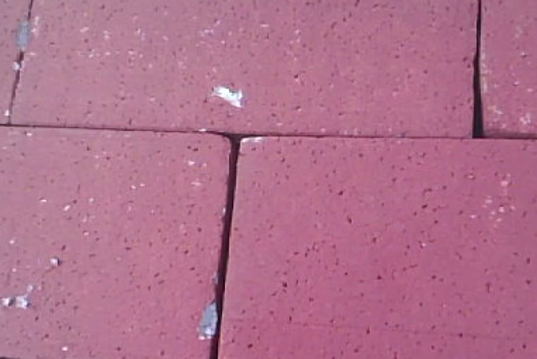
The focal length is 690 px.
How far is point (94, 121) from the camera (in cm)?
36.3
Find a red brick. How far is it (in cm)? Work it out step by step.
Position in the image: (339, 34)
Opposite edges: (32, 30), (474, 36)
Span in pixels = sqrt((474 - 32)^2 + (36 - 30)^2) = 442 px
Real span ≈ 23.4 cm
Depth = focal length * real span / span in pixels = 690 * 23.4 / 442 = 36.5 cm
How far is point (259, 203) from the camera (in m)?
0.334
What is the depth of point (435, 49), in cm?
33.9
